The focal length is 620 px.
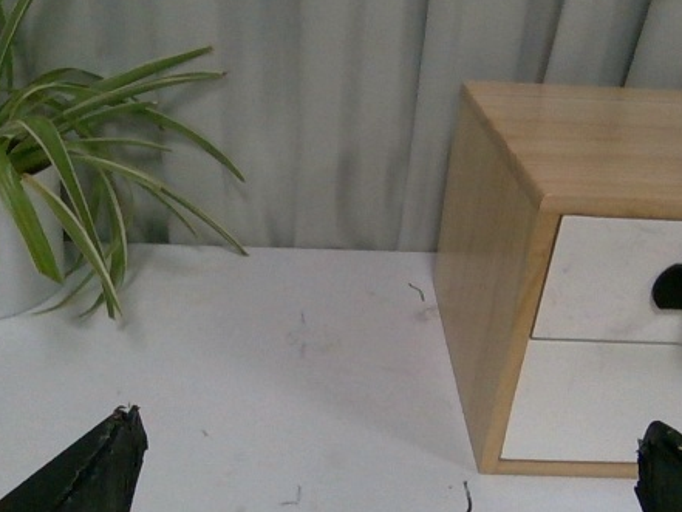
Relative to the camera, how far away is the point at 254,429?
0.450 meters

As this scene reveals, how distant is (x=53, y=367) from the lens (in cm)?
49.7

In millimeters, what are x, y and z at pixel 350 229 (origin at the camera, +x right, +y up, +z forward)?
(10, 29, 695)

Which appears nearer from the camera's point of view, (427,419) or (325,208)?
(427,419)

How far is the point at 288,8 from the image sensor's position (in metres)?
0.576

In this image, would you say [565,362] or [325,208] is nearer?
[565,362]

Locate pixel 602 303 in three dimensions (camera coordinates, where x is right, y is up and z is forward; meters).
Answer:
(0.150, -0.028, 0.356)

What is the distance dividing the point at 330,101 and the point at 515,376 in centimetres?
34.6

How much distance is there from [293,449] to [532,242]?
0.224 m

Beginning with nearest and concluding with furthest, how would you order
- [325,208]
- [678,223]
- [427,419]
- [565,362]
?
[678,223] → [565,362] → [427,419] → [325,208]

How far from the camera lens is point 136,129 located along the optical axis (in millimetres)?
613

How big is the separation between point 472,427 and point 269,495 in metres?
0.153

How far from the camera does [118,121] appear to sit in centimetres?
60.4

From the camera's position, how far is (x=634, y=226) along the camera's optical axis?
33.0cm

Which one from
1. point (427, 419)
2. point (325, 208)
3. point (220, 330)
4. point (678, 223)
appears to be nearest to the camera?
point (678, 223)

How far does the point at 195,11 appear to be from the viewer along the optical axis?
0.567 meters

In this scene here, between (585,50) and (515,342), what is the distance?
342 millimetres

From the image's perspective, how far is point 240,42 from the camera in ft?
1.925

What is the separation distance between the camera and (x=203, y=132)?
2.052 ft

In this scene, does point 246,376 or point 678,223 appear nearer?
point 678,223

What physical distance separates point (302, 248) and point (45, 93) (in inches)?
11.85

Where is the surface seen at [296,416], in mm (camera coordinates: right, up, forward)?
(-34, -123, 465)

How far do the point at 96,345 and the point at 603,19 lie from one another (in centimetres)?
53.4
